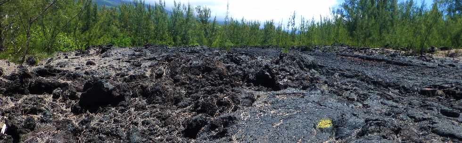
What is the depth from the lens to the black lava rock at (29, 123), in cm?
353.7
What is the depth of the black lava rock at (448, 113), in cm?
390.4
